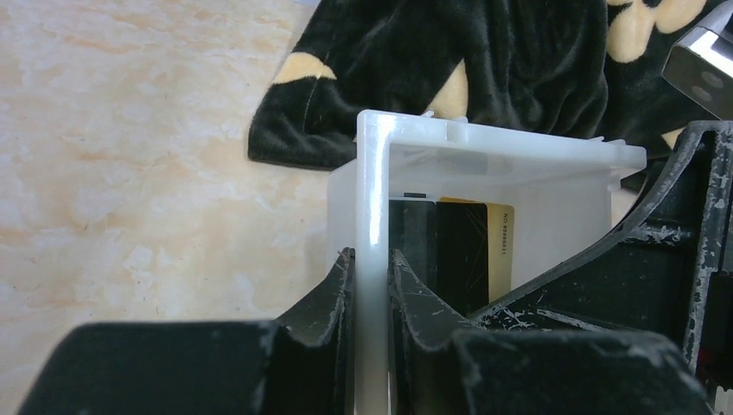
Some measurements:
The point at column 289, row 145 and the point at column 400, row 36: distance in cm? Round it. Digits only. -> 13
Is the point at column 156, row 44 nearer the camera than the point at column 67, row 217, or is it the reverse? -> point at column 67, row 217
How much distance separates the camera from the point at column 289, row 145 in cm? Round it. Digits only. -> 31
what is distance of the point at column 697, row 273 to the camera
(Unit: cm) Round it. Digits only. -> 12
